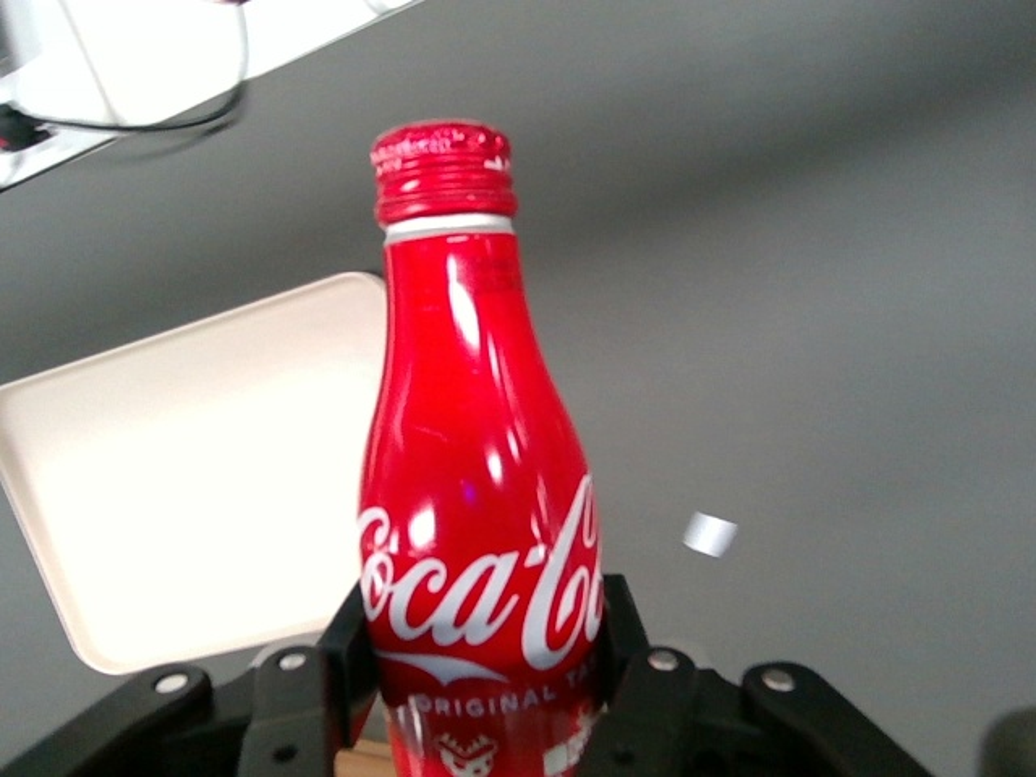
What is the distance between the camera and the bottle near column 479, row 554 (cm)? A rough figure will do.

11 cm

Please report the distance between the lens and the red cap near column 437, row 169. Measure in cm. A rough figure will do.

11 cm

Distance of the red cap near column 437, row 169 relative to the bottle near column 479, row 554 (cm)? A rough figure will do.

7 cm

